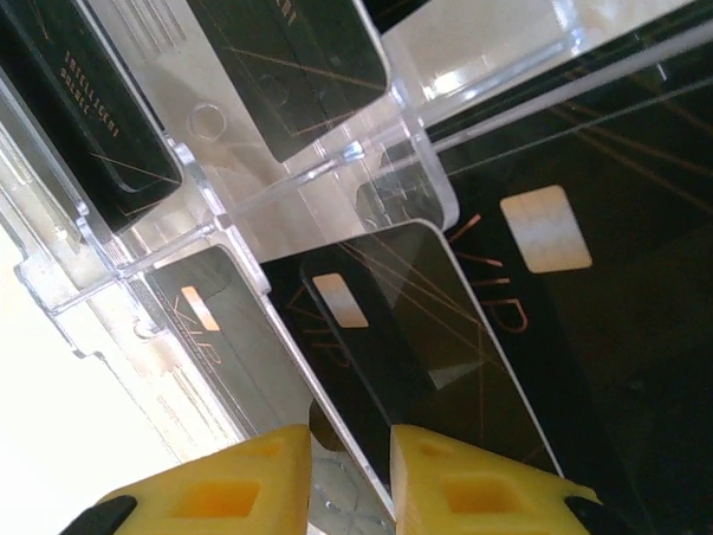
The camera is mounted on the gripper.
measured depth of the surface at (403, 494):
2.9 inches
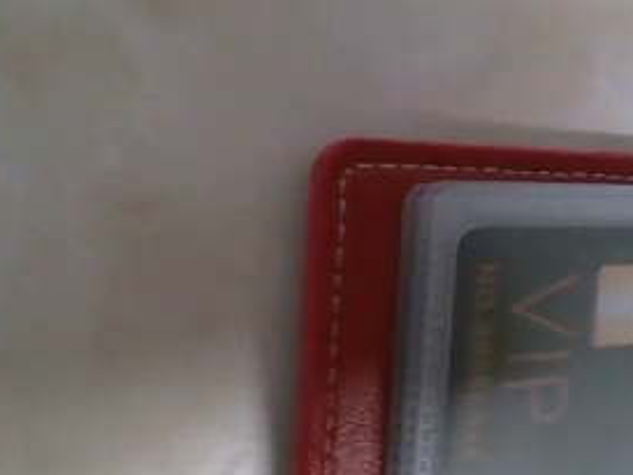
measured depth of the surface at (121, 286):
4.2 inches
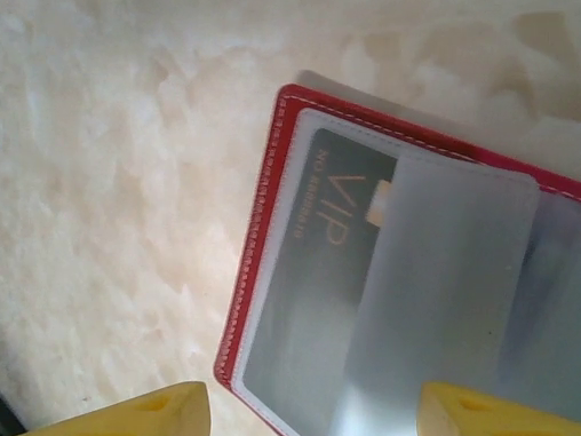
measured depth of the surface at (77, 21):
8.3 inches
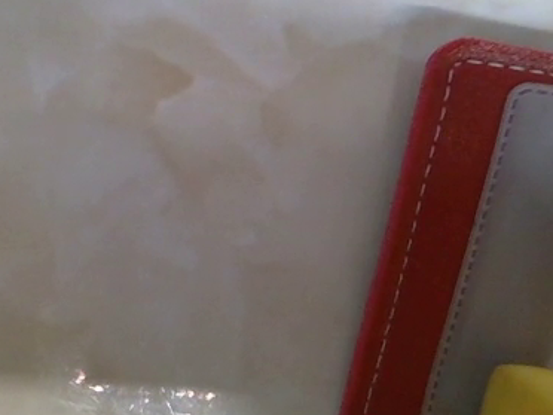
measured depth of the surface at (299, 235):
3.9 inches
